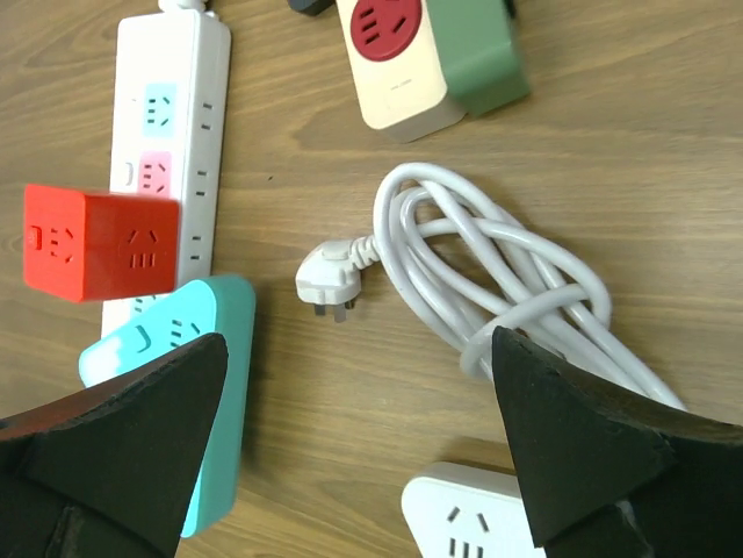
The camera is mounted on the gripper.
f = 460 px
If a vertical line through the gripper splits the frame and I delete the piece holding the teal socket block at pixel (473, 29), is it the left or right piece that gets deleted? right
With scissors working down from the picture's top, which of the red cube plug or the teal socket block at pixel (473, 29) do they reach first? the teal socket block
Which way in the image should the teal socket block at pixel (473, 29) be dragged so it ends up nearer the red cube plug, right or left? left
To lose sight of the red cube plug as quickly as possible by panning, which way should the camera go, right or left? right
